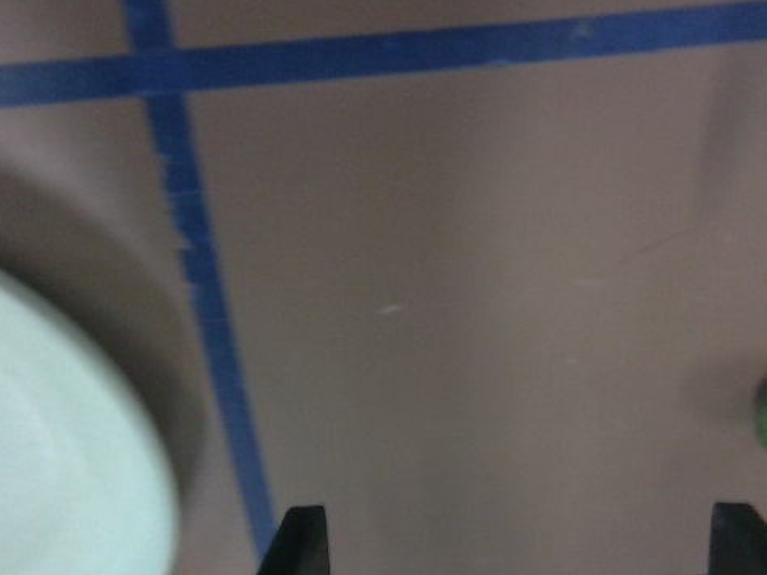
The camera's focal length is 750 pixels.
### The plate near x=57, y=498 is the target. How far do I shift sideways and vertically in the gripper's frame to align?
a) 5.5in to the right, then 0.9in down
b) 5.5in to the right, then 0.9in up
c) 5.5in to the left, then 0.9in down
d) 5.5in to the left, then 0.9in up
c

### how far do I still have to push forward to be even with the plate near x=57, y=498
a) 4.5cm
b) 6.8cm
b

